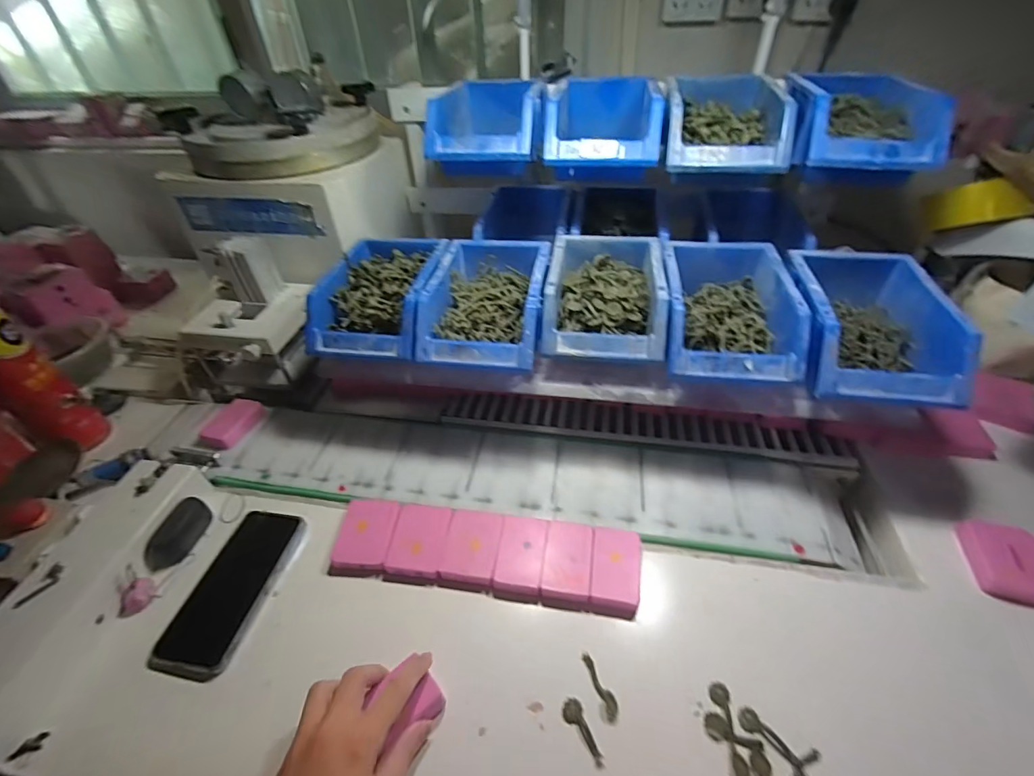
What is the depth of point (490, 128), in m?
0.532
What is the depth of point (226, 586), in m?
0.422
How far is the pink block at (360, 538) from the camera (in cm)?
45.8
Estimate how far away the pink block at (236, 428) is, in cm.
57.5
